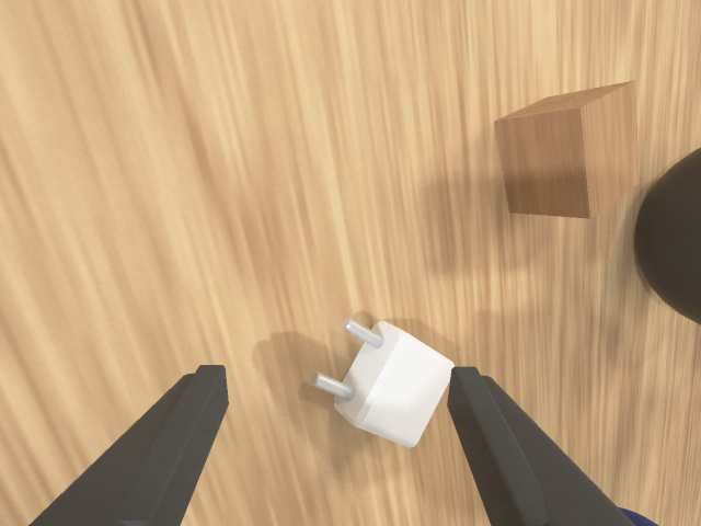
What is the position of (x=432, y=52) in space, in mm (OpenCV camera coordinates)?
(27, -71, 134)

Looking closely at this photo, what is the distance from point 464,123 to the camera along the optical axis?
0.483 feet

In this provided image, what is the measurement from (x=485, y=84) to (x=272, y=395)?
0.439 feet

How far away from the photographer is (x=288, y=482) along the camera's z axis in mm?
133

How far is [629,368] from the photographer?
25.8cm

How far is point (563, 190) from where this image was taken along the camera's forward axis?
0.144 m

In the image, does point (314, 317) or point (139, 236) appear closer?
point (139, 236)

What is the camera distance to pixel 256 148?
109mm

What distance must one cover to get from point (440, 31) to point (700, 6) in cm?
20.2

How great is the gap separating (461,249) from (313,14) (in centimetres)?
9.6

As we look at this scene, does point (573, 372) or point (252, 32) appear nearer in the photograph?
point (252, 32)

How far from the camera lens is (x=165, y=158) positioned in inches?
3.85

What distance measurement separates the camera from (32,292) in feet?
0.290

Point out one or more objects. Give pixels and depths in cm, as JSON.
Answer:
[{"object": "charger", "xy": [389, 382], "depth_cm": 12.5}, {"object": "block", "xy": [571, 151], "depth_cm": 13.6}]

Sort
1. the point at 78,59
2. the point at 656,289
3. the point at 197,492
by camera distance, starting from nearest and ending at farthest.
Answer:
the point at 78,59 < the point at 197,492 < the point at 656,289

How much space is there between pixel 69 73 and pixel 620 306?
10.83 inches

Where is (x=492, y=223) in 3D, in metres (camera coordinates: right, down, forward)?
(0.058, -0.016, 0.164)

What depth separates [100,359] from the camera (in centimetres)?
9.8
